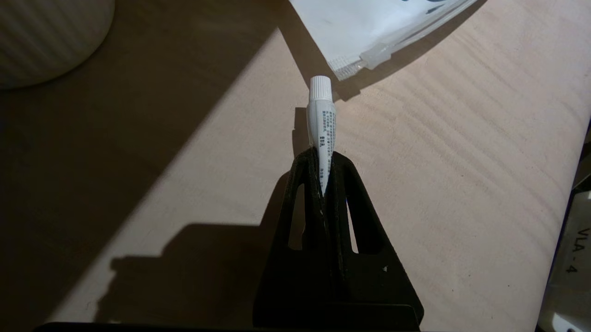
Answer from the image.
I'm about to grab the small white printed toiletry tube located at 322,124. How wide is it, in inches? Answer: 0.4 inches
